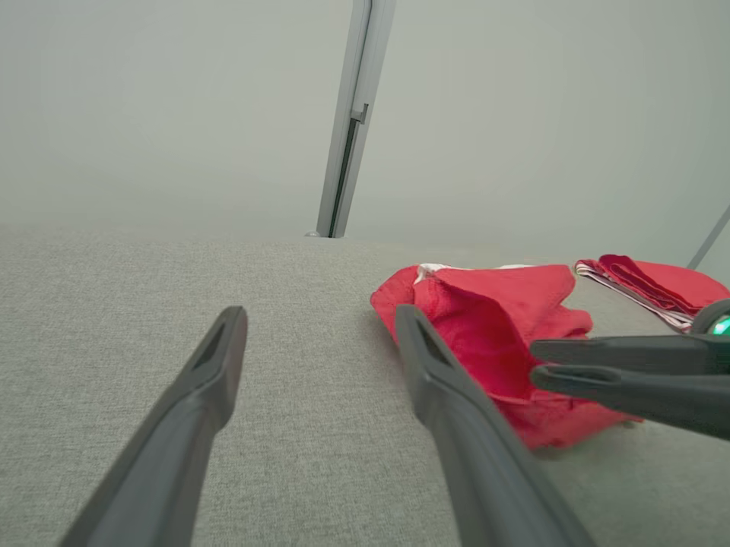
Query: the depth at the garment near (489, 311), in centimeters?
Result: 25.3 cm
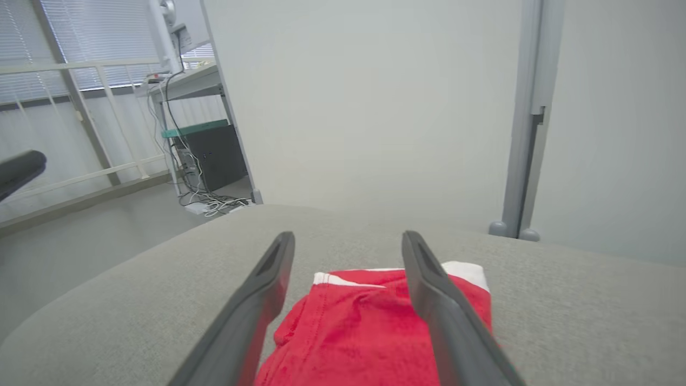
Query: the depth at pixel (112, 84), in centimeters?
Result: 237.5 cm
